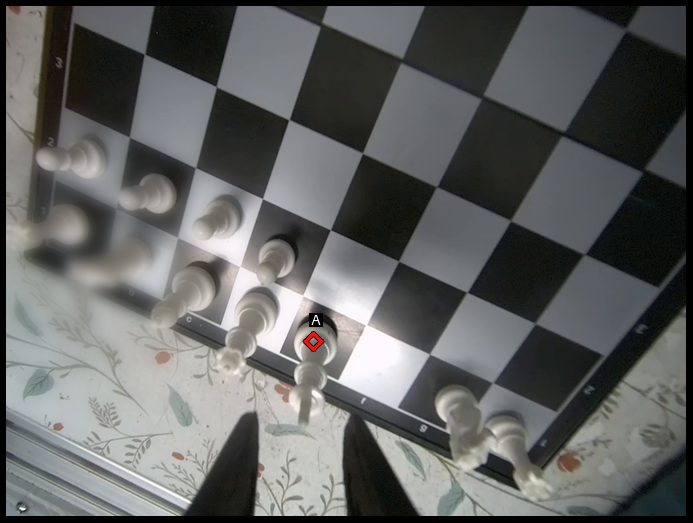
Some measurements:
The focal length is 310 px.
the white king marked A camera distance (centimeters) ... 13.7
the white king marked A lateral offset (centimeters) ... right by 0.7
